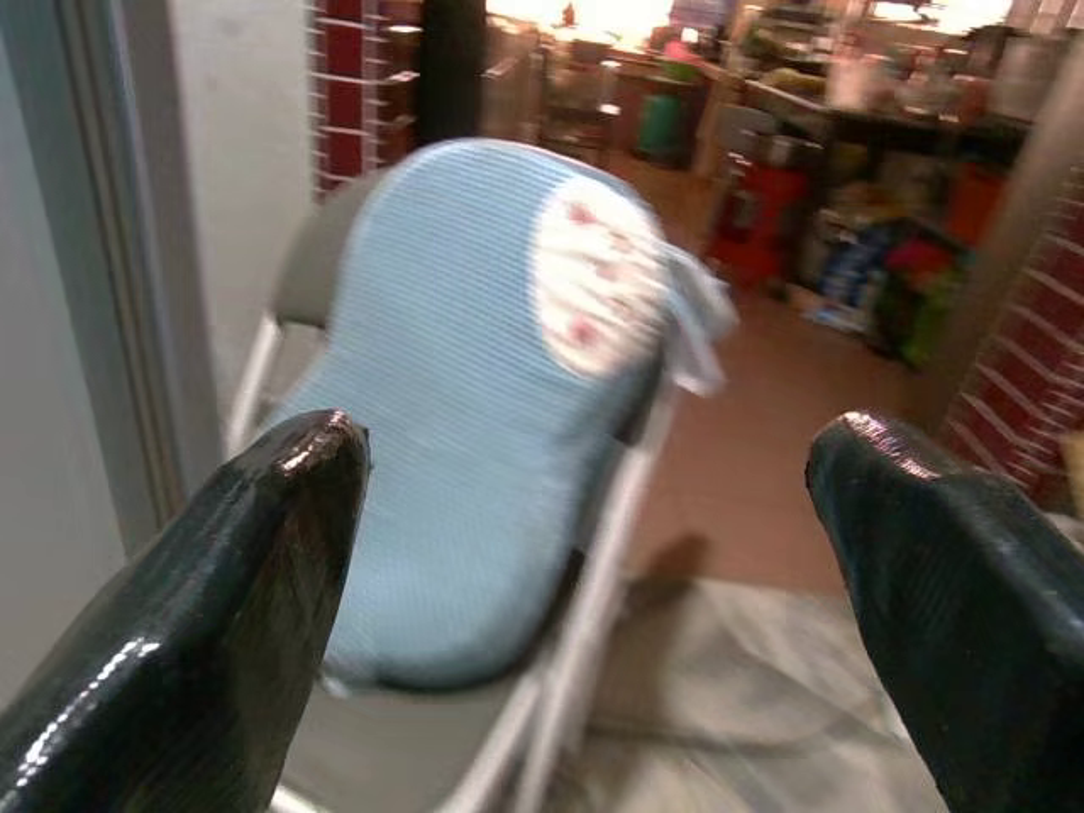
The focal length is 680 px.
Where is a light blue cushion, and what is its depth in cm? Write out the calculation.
Location: (492, 436)
Edges: (342, 683), (560, 159)
Apparent size = sqrt((560 - 342)^2 + (683 - 159)^2) = 568 px
Real size ≈ 47.1 cm
Distance = focal length * real size / apparent size = 680 * 47.1 / 568 = 56.4 cm
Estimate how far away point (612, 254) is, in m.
0.555
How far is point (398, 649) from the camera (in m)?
0.545
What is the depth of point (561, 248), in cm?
56.3
